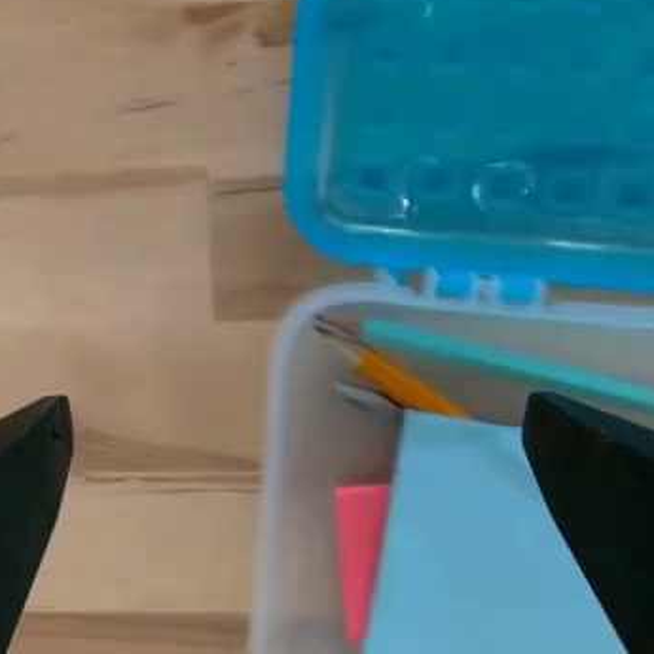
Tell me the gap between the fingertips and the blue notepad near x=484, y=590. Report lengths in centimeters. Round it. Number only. 8
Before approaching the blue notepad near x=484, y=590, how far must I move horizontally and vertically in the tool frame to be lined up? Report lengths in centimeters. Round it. 5 right, 6 down
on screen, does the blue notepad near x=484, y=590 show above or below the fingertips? below
